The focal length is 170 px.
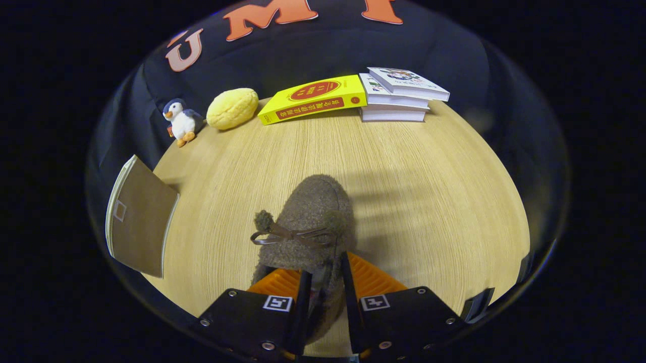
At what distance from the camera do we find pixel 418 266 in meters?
0.157

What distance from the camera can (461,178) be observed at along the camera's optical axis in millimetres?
212

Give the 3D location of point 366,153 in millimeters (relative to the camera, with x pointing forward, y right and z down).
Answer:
(268, 64, -68)

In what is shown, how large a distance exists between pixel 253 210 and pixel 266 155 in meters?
0.133

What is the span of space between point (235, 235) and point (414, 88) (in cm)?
45.8

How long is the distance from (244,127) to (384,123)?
36.1 cm

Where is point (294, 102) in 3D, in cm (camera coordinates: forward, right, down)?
(32.4, -7.6, -22.4)

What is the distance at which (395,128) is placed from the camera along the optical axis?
29.8 cm

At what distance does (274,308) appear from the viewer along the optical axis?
58 mm

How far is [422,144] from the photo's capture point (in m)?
0.264

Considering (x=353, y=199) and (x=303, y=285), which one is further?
(x=353, y=199)

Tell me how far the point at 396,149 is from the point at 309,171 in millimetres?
155

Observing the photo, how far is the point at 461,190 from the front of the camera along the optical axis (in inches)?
7.89

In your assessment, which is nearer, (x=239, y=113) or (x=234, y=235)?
(x=234, y=235)

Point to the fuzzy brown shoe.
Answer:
(310, 222)

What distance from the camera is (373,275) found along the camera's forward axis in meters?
0.099

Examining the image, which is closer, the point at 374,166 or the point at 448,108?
the point at 374,166

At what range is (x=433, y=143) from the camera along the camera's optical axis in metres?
0.262
